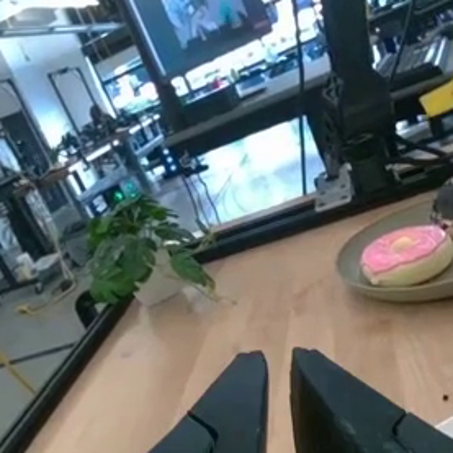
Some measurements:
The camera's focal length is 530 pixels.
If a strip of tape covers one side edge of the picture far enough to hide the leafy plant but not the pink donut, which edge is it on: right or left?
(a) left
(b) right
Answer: a
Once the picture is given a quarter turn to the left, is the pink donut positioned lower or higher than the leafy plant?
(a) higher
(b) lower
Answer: a
